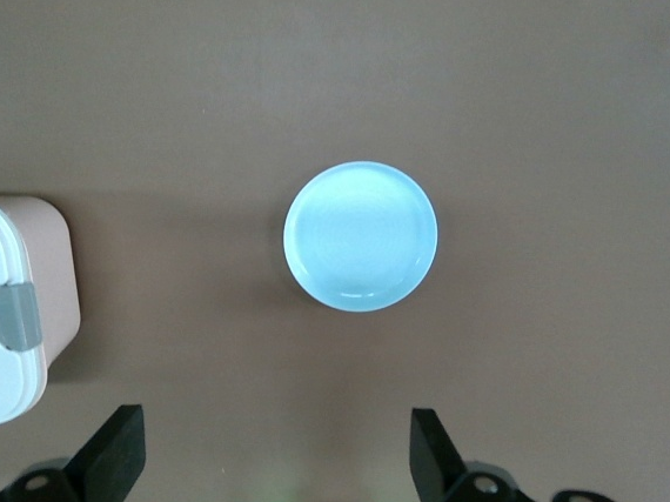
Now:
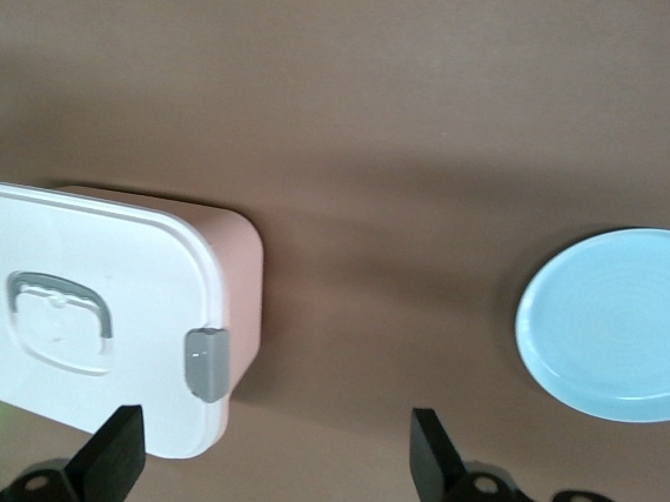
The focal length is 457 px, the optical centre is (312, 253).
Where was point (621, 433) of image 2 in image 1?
[377, 322]
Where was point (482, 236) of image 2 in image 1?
[248, 188]
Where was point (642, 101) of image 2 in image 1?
[331, 75]
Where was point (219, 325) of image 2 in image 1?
[22, 279]
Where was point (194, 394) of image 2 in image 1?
[7, 348]
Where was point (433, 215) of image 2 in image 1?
[208, 177]
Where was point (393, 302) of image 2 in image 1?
[191, 256]
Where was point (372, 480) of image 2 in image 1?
[207, 421]
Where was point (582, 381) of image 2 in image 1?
[341, 287]
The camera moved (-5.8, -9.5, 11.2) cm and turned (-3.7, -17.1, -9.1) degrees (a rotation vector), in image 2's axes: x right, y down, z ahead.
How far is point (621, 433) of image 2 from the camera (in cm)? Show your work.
Same point in image 1: (377, 322)
Lens distortion: small
Corrected for the turn = (377, 322) rotated by (3.7, 17.1, 9.1) degrees = (514, 318)
Shift in y = 318 - 433 = -115 px
Pixels from centre = 318 - 253 = 65 px
Depth = (focal length · move down - pixels from centre · move ahead) / shift = (457 · (-9.5) - 65 · 11.2) / (-115) = (-4341.5 - 728) / (-115) = -5069.5 / (-115) = 44.1 cm
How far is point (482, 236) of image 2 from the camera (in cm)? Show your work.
Same point in image 1: (248, 188)
Lens distortion: small
Corrected for the turn = (248, 188) rotated by (3.7, 17.1, 9.1) degrees = (399, 158)
Shift in x = 399 - 482 = -83 px
Pixels from centre = 399 - 312 = 87 px
Depth = (focal length · move right - pixels from centre · move ahead) / shift = (457 · (-5.8) - 87 · 11.2) / (-83) = (-2650.6 - 974.4) / (-83) = -3625 / (-83) = 43.7 cm
